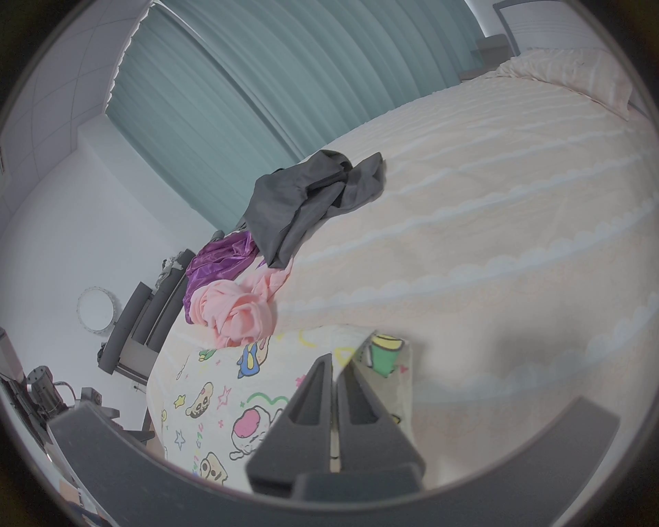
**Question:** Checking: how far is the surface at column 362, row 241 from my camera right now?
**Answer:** The surface at column 362, row 241 sits about 0.205 m away.

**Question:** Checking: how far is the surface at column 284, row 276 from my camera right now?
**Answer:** The surface at column 284, row 276 sits about 0.258 m away.

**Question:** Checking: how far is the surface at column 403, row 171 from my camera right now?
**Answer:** The surface at column 403, row 171 sits about 0.252 m away.

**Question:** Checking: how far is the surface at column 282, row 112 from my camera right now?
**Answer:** The surface at column 282, row 112 sits about 1.066 m away.

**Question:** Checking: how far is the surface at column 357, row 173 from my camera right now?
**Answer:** The surface at column 357, row 173 sits about 0.291 m away.

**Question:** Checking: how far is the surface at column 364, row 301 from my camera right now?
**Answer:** The surface at column 364, row 301 sits about 0.154 m away.

